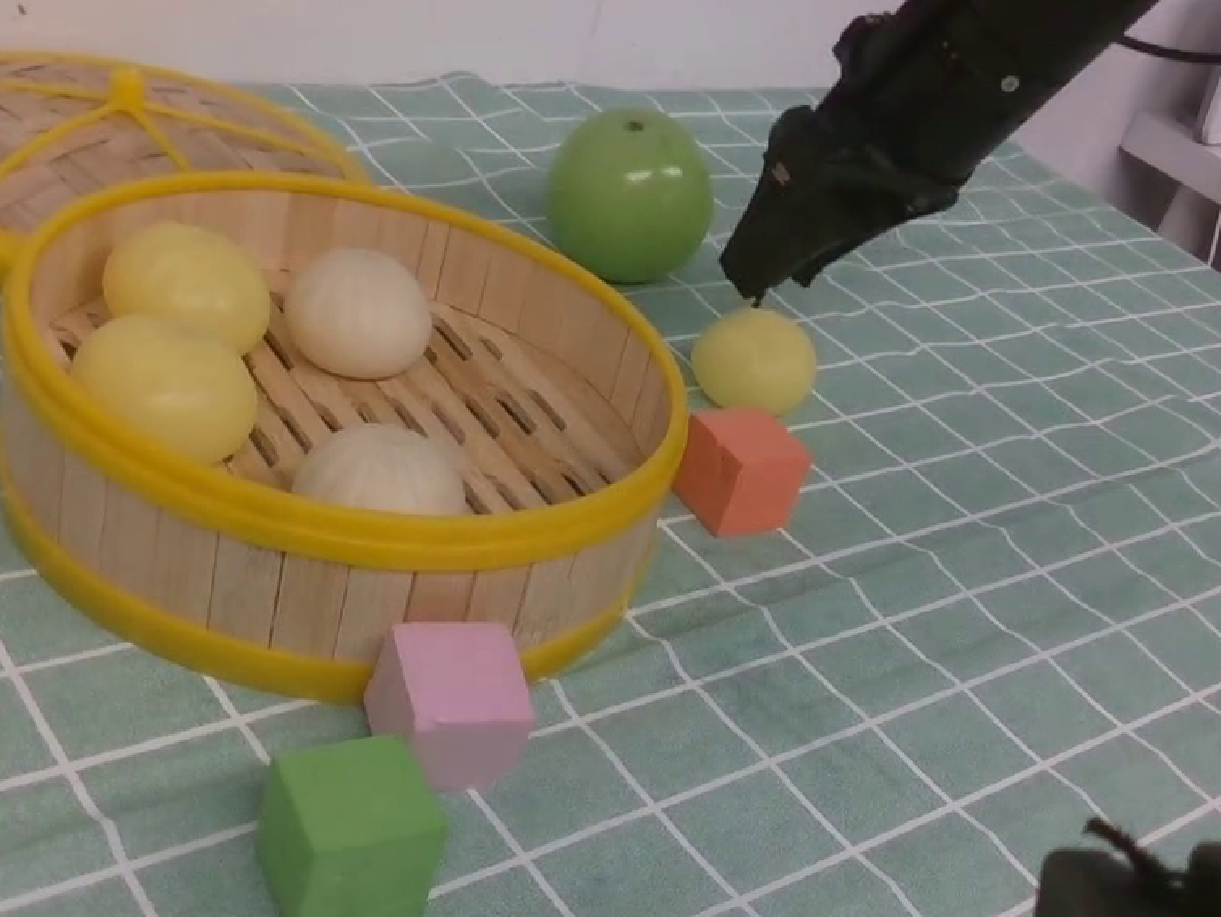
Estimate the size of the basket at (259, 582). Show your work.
True span ≈ 19.7 cm
Opposite edges: (6, 363), (657, 519)
Span in the image = √((657 − 6)² + (519 − 363)²) = 669 px
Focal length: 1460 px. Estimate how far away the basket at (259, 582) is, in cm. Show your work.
Distance from the camera = focal length × true span ÷ span in the image = 1460 × 19.7 ÷ 669 = 43.0 cm
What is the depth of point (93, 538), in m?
0.41
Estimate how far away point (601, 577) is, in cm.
45.3
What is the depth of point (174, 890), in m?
0.36
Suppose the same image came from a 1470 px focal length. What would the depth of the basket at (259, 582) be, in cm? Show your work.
Distance from the camera = focal length × true span ÷ span in the image = 1470 × 19.7 ÷ 669 = 43.3 cm
